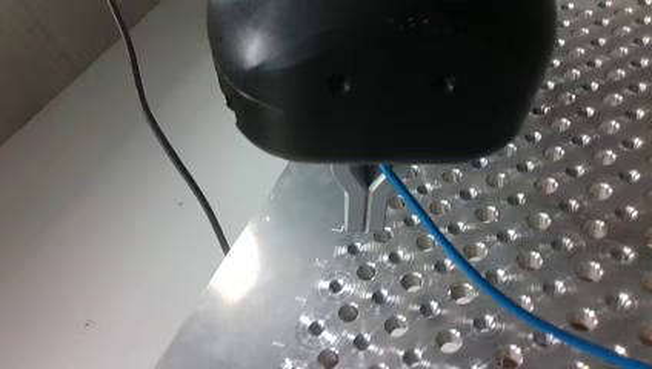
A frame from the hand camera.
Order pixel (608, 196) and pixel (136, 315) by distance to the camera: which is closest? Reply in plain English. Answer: The nearer one is pixel (608, 196).
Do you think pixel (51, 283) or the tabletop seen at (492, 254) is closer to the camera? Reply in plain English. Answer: Should be the tabletop seen at (492, 254).
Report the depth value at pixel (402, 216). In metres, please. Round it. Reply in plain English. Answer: Around 0.21 m.
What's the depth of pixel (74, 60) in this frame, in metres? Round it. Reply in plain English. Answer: About 2.19 m from the camera.
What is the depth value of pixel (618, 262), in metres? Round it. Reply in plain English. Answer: Estimated at 0.17 m.
